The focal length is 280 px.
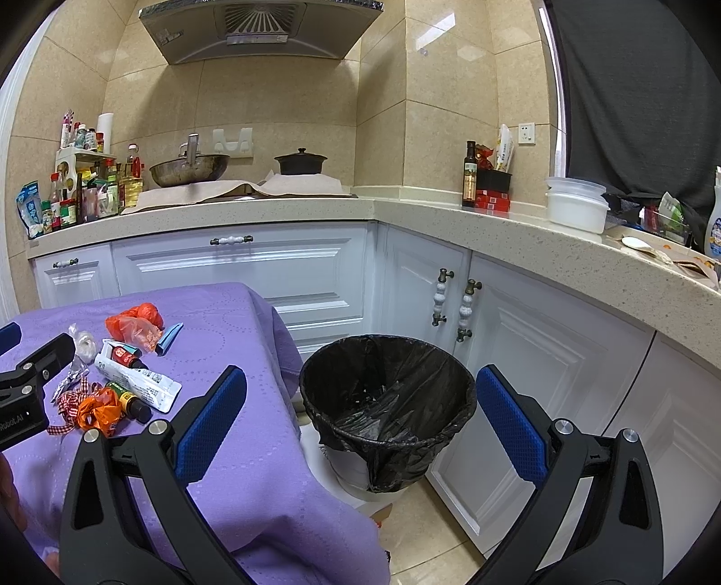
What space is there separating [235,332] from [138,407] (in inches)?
7.69

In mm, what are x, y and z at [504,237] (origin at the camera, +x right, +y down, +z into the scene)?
(201, -74, 351)

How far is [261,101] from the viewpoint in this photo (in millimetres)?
1006

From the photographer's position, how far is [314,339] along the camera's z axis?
88.1cm

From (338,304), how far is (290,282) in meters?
0.169

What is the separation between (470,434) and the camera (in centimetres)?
48.6

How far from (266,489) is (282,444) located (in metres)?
0.048

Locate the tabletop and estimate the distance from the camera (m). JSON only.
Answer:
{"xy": [235, 315], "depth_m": 0.420}

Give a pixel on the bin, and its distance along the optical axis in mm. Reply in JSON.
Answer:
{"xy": [388, 396], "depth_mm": 509}

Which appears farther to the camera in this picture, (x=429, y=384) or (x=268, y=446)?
(x=429, y=384)

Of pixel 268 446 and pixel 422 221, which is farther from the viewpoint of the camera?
pixel 422 221

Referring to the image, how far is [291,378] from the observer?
0.750 meters

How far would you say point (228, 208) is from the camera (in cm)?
63.4

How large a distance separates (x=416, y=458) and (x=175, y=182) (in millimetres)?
989

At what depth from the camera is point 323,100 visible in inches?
43.34

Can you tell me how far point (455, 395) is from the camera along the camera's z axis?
0.428m

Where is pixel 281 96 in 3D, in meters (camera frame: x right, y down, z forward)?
(-0.374, -0.904, 1.030)

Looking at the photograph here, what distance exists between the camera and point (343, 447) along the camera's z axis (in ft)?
0.975

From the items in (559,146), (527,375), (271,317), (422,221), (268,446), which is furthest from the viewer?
(559,146)
